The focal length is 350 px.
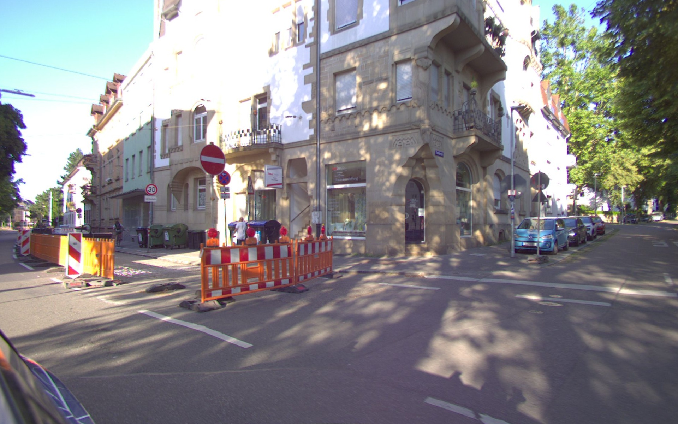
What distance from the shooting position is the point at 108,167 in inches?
1413

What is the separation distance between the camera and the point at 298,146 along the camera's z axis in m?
16.1

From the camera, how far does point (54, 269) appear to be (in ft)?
41.3

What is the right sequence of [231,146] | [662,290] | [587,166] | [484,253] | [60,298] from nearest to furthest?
1. [662,290]
2. [60,298]
3. [484,253]
4. [231,146]
5. [587,166]

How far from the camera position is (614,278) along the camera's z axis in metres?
8.52

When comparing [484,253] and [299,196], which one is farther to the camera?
[299,196]

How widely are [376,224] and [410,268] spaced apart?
9.56 ft

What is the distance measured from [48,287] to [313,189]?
9574mm

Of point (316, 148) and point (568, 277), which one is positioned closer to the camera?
point (568, 277)

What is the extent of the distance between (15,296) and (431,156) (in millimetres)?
12793

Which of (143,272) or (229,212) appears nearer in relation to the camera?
(143,272)

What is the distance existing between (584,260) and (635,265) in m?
2.22

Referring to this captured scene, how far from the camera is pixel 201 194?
828 inches

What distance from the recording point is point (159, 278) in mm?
11112

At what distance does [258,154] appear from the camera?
1671cm

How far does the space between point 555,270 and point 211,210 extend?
16.5 m

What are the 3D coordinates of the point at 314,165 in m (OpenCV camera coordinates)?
(-0.85, -1.92, 15.58)

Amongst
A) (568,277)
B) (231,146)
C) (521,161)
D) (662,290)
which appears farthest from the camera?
(521,161)

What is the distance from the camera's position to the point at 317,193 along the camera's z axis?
15514mm

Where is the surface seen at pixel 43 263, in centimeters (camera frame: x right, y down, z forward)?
(-1153, 204, 1399)

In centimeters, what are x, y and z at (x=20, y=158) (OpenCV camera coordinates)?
(-3051, -497, 3434)

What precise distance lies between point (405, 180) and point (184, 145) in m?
13.8

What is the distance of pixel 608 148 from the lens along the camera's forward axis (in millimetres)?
37008
